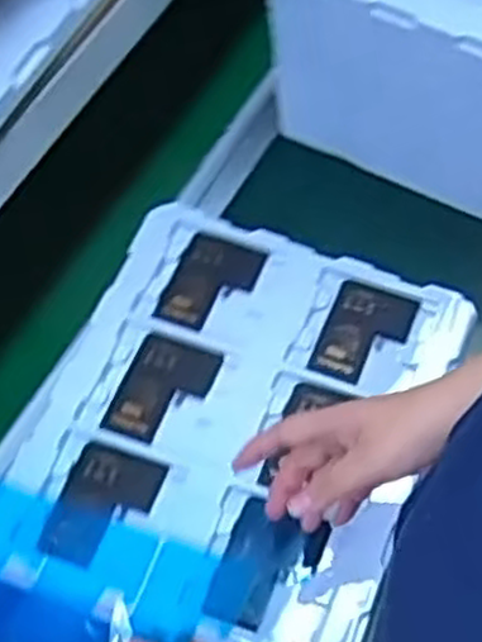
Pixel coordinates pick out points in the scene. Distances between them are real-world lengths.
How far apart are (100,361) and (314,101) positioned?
0.286m

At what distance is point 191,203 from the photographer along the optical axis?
80.7cm

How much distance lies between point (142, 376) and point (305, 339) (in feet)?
0.420

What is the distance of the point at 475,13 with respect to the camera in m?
0.671

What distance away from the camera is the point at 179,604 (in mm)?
637

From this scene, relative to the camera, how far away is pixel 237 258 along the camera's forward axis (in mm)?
764

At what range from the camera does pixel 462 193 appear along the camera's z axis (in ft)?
2.565

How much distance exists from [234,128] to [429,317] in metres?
0.255

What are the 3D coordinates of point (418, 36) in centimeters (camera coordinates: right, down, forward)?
(12.9, -20.4, 67.7)

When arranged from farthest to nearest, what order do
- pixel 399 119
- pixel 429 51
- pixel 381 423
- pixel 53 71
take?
pixel 399 119 → pixel 429 51 → pixel 53 71 → pixel 381 423

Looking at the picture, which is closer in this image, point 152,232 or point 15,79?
point 15,79

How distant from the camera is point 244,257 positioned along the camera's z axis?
0.765 meters

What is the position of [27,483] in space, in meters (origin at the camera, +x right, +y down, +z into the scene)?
(-0.152, 0.118, 0.685)

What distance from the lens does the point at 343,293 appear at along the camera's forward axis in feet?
2.440

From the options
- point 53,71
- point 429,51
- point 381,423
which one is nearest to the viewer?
point 381,423

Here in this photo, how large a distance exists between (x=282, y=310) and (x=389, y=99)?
0.624 feet

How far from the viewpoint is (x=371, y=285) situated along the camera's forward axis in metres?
0.746

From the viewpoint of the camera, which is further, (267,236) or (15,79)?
(267,236)

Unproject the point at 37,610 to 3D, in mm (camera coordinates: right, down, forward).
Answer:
(-137, 197, 634)

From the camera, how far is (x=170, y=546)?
0.654 metres

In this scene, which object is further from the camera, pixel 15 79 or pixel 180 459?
pixel 180 459

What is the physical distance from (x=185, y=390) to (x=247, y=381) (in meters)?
0.048

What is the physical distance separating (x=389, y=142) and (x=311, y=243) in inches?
4.40
